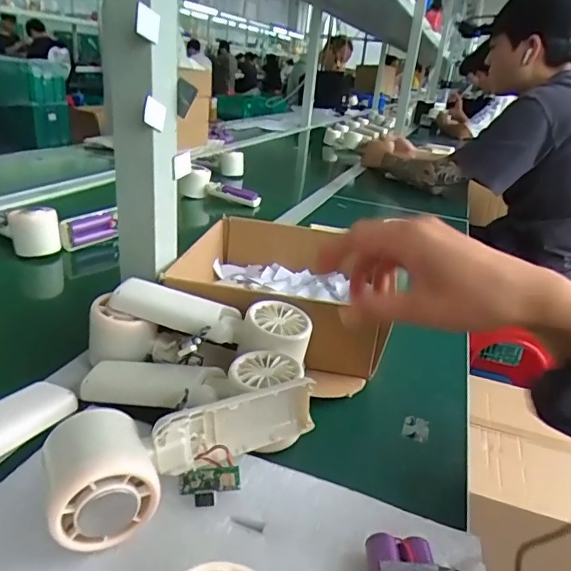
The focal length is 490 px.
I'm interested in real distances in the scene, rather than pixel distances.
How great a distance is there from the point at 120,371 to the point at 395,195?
1163 millimetres

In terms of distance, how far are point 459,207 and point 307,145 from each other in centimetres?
105.6

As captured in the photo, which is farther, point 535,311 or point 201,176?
point 201,176

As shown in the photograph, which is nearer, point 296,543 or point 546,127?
point 296,543

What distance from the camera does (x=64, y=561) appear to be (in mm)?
256

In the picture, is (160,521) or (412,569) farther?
(160,521)

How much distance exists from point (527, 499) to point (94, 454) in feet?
2.790

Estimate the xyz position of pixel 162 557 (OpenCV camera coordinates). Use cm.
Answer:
(-6.6, 14.6, 26.2)

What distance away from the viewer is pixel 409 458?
36.7 cm

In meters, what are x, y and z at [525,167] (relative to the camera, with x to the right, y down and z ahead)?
(0.568, -0.278, 1.152)

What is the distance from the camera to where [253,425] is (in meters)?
0.328

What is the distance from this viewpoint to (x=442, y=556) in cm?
28.6

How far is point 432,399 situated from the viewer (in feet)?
1.410

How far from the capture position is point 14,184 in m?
1.041

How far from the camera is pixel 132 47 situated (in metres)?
0.369

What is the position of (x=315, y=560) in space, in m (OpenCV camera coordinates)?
(0.017, 0.154, 0.272)

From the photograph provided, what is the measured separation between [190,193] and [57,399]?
2.228 feet

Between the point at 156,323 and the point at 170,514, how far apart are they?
163 millimetres

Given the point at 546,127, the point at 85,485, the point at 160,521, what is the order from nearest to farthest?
1. the point at 85,485
2. the point at 160,521
3. the point at 546,127

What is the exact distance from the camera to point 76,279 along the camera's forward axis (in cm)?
69.1

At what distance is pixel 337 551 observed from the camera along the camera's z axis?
276 millimetres

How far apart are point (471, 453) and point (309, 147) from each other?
1603 mm

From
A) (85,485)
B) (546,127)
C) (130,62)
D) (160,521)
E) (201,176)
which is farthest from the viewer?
(546,127)
